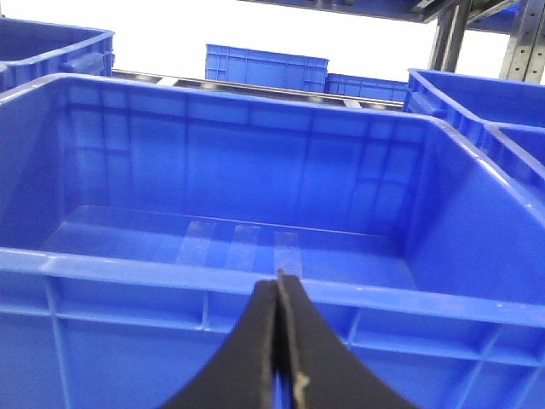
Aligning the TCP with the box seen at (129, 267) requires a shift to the left.
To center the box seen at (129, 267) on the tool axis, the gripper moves 6.6 cm to the left and 2.5 cm down.
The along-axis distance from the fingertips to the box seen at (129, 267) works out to 6.6 cm.
